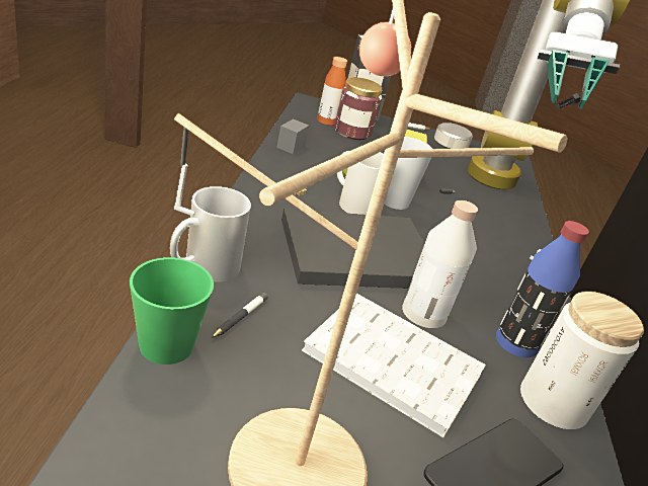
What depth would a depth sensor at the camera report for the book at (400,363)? 74.6 centimetres
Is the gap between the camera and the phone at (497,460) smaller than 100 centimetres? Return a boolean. true
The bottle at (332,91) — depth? 132.7 centimetres
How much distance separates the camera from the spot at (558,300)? 77.6 centimetres
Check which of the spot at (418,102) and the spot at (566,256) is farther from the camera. the spot at (566,256)
